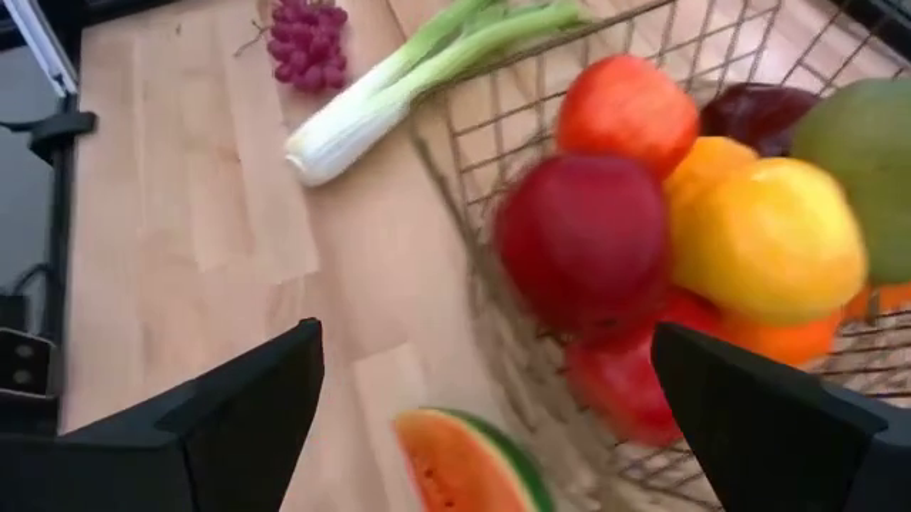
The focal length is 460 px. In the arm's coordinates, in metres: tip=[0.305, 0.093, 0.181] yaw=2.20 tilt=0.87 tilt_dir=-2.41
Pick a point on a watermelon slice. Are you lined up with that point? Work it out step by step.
Watermelon slice: at (476, 475)
Going straight down, the gripper lands at: (506, 440)
Gap right in the image ≈ -0.016 m
Gap up in the image ≈ -0.019 m
Image right, in the arm's axes = (cos(yaw), sin(yaw)) = (cos(2.20), sin(2.20)) = (-0.589, 0.808)
Image up, in the arm's axes = (-sin(yaw), cos(yaw)) = (-0.808, -0.589)
Move = gap right × image right + gap up × image up = -0.016 × (-0.589, 0.808) + (-0.019) × (-0.808, -0.589) = (0.025, -0.002) m
Target = tip + move = (0.305, 0.093) + (0.025, -0.002) = (0.330, 0.091) m
Distance to move = √(0.025² + (-0.002)²) = 0.025 m
Lined up (within 0.02 m)? 0.025 ≥ 0.02, so no
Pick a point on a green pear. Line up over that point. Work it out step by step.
Green pear: at (851, 134)
Going straight down, the gripper lands at: (506, 440)
Gap right in the image ≈ 0.167 m
Gap up in the image ≈ 0.117 m
Image right, in the arm's axes = (cos(yaw), sin(yaw)) = (cos(2.20), sin(2.20)) = (-0.589, 0.808)
Image up, in the arm's axes = (-sin(yaw), cos(yaw)) = (-0.808, -0.589)
Move = gap right × image right + gap up × image up = 0.167 × (-0.589, 0.808) + 0.117 × (-0.808, -0.589) = (-0.193, 0.066) m
Target = tip + move = (0.305, 0.093) + (-0.193, 0.066) = (0.112, 0.159) m
Distance to move = √((-0.193)² + 0.066²) = 0.204 m
Already lined up (within 0.02 m)? 0.204 ≥ 0.02, so no
